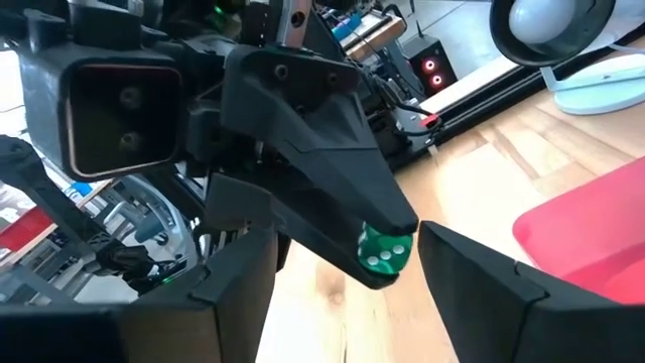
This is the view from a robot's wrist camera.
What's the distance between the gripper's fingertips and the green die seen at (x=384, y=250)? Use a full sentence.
The green die seen at (x=384, y=250) lies roughly 14mm from the fingertips.
